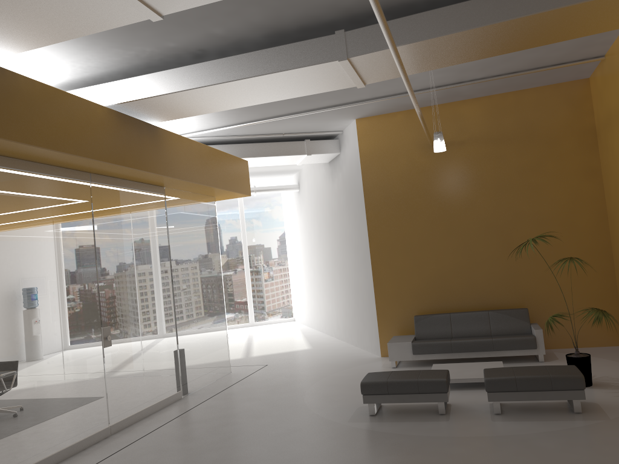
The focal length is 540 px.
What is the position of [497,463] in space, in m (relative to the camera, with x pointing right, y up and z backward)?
(1.61, -1.99, -4.59)

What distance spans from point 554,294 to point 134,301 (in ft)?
22.3

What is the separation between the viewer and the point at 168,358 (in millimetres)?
8013

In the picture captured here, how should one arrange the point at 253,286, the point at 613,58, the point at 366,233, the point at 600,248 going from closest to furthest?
the point at 613,58 → the point at 600,248 → the point at 366,233 → the point at 253,286

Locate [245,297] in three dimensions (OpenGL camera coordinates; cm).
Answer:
(-210, -214, -1748)

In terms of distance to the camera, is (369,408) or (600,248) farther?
(600,248)

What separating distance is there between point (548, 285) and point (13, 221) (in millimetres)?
8056

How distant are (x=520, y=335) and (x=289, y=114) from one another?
5307mm

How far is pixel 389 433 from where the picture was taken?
5645 mm

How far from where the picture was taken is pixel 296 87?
655cm

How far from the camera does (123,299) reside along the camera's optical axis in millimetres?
7161

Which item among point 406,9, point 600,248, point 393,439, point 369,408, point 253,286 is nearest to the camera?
point 393,439

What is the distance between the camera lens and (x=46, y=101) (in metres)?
5.53

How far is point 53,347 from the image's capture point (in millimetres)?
5899

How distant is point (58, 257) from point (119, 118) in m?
1.86

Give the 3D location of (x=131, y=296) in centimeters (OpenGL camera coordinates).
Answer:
(-243, -88, -733)

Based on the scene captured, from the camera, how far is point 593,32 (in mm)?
5893

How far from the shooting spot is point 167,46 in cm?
616

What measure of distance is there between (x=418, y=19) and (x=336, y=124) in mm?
4970

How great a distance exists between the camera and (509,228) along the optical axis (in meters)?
9.35

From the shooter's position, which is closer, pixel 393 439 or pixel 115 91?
pixel 393 439

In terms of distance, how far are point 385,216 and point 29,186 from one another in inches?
240

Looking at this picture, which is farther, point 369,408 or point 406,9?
point 369,408
